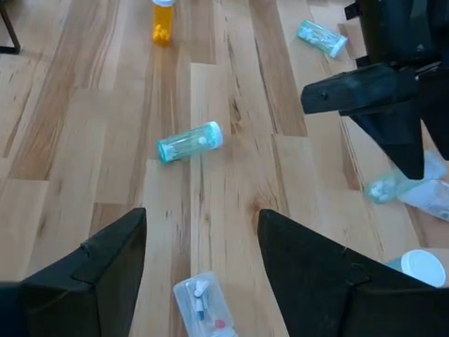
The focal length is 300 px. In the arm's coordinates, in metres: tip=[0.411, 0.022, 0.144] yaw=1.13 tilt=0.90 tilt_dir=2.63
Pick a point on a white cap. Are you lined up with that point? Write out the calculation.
White cap: pixel (423, 267)
Spot straight below the gripper: (179, 291)
Gap right in the image ≈ 0.170 m
Gap up in the image ≈ 0.012 m
Image right, in the arm's axes = (cos(yaw), sin(yaw)) = (cos(1.13), sin(1.13)) = (0.427, 0.904)
Image up, in the arm's axes = (-sin(yaw), cos(yaw)) = (-0.904, 0.427)
Move = gap right × image right + gap up × image up = 0.170 × (0.427, 0.904) + 0.012 × (-0.904, 0.427) = (0.062, 0.159) m
Goal = tip + move = (0.411, 0.022) + (0.062, 0.159) = (0.473, 0.181) m
Distance to move = √(0.062² + 0.159²) = 0.171 m
Lined up (within 0.02 m)? 0.171 ≥ 0.02, so no
